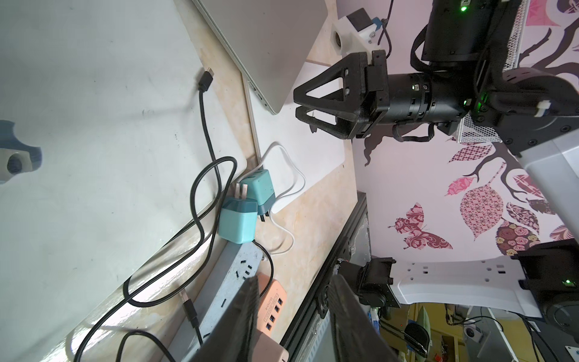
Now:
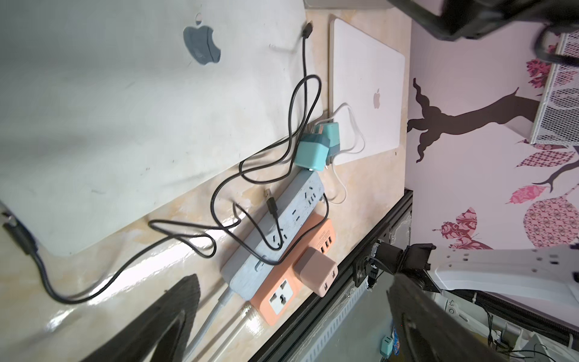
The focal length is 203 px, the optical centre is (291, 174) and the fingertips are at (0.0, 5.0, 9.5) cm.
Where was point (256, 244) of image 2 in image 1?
out of view
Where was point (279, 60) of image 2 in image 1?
[163, 126]
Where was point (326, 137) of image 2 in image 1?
[251, 199]
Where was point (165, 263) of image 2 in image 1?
out of view
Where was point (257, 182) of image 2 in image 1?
[158, 299]
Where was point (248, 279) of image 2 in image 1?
out of view
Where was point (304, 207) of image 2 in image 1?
[238, 288]
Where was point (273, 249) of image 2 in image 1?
out of view
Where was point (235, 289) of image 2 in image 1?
out of view
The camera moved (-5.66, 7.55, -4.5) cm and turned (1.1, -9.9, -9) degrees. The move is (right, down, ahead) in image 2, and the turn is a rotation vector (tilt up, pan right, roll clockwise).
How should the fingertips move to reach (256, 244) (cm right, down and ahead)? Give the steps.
Same point in image 1: out of view, so can't triangulate
Depth ≈ 23.6 cm
Right of the camera ≈ -4.1 cm
Down from the camera ≈ 7.6 cm
Offset = (right, down, depth) − fingertips = (-4.1, 7.6, 23.6) − (0.0, 5.0, 9.5) = (-4.1, 2.6, 14.1) cm
Would closing now pinch that exact spot? no
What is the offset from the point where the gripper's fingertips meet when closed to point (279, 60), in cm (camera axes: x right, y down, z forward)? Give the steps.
Same point in image 1: (163, 126)
Lens distortion: small
Without the rotation = (163, 126) rotated by (-1.1, 9.9, 9) degrees = (216, 119)
Disparity in x = 216 − 279 = -63 px
Pixels from centre = 216 − 291 = -75 px
Depth = (focal length × move right − pixels from centre × move ahead) / disparity = (203 × (-5.66) − (-75) × (-4.5)) / (-63) = (-1148.98 − 337.5) / (-63) = -1486.48 / (-63) = 23.6 cm
Right of the camera ≈ -1.5 cm
Down from the camera ≈ -12.4 cm
Offset = (right, down, depth) − fingertips = (-1.5, -12.4, 23.6) − (0.0, 5.0, 9.5) = (-1.5, -17.4, 14.1) cm
Would closing now pinch that exact spot? no
